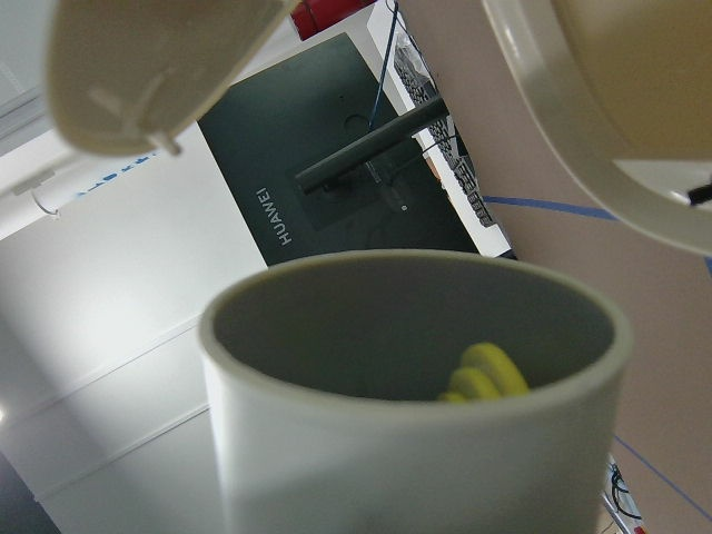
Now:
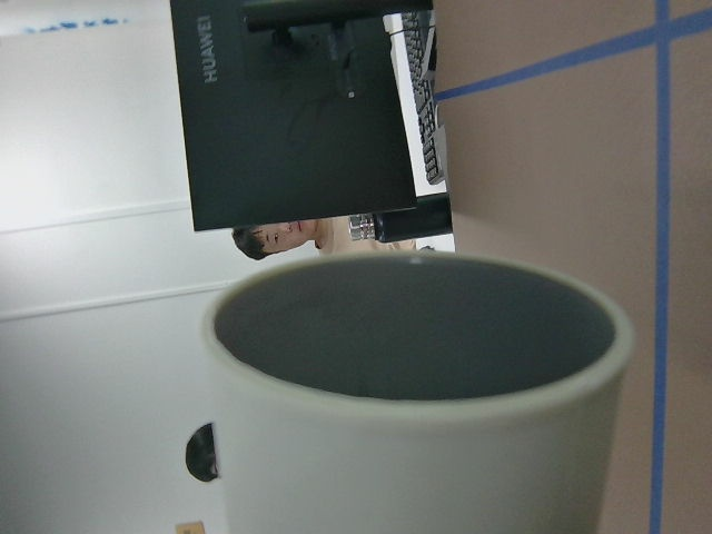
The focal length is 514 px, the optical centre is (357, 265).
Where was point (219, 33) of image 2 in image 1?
[279, 199]
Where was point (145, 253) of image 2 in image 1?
hidden
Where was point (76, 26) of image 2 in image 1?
[116, 174]
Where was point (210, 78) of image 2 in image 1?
[285, 240]
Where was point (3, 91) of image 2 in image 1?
[73, 248]
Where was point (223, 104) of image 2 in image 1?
hidden
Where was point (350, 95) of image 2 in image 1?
[404, 208]
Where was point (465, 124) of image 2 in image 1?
[522, 224]
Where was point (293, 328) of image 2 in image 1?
moved
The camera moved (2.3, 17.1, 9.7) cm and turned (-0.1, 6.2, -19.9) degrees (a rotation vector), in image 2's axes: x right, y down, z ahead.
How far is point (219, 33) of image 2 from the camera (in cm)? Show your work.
Match in image 1: (279, 199)
Lens distortion: small
Corrected for the turn = (279, 199) rotated by (0.1, -6.2, 19.9) degrees = (250, 164)
Parallax in y = 164 - 33 = 131 px
Pixels from centre = 164 - 265 = -101 px
Depth = (focal length * move down - pixels from centre * move ahead) / parallax = (514 * 17.1 - (-101) * 9.7) / 131 = (8789.4 - (-979.7)) / 131 = 9769.1 / 131 = 74.6 cm
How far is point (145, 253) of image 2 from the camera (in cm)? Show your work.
Match in image 1: hidden, so can't triangulate
Estimated depth ≈ 250.8 cm
